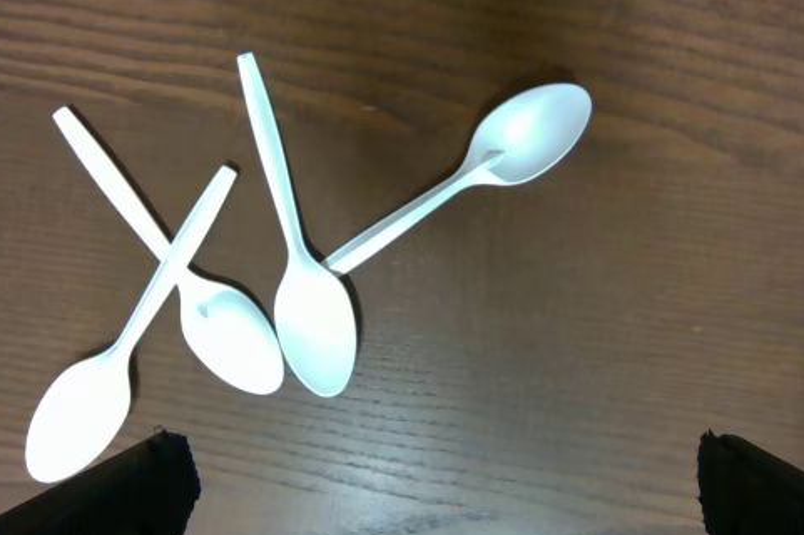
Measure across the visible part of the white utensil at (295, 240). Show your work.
Physical span: about 16.9 cm
Edge pixels: (249, 54), (334, 395)
Apparent span = sqrt((334 - 249)^2 + (395 - 54)^2) = 351 px
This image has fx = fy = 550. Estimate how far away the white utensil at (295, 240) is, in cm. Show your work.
Depth = focal length * physical span / apparent span = 550 * 16.9 / 351 = 26.5 cm
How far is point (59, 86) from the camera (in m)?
0.260
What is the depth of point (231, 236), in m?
0.263
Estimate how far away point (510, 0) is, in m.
0.263
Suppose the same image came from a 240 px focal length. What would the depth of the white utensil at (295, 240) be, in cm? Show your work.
Depth = focal length * physical span / apparent span = 240 * 16.9 / 351 = 11.6 cm
